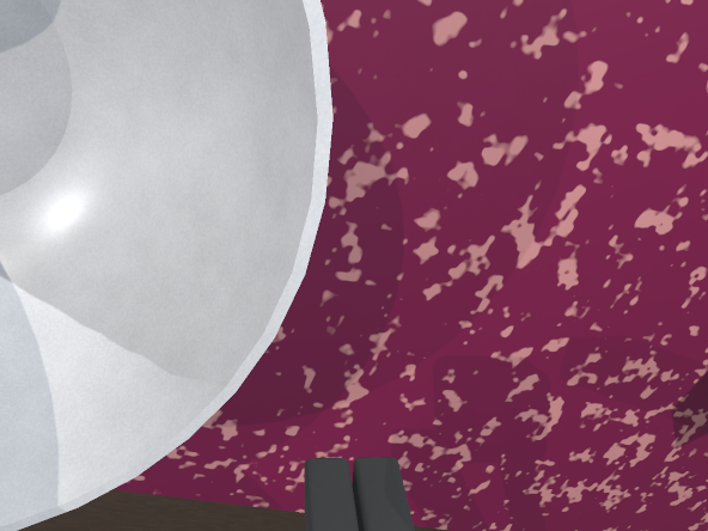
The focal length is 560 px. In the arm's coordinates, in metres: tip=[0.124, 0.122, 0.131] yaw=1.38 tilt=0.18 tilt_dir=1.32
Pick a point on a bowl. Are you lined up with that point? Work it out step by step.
Bowl: at (65, 202)
Spot straight below the gripper: (268, 260)
Error right in the image ~ -0.067 m
Error up in the image ~ 0.035 m
Image right, in the arm's axes = (cos(yaw), sin(yaw)) = (cos(1.38), sin(1.38)) = (0.190, 0.982)
Image up, in the arm's axes = (-sin(yaw), cos(yaw)) = (-0.982, 0.190)
Move = error right * image right + error up * image up = -0.067 * (0.190, 0.982) + 0.035 * (-0.982, 0.190) = (-0.047, -0.059) m
Target = tip + move = (0.124, 0.122) + (-0.047, -0.059) = (0.077, 0.063) m
Length of the move = sqrt((-0.047)**2 + (-0.059)**2) = 0.075 m
Lined up (within 0.02 m)? 0.075 >= 0.02, so no
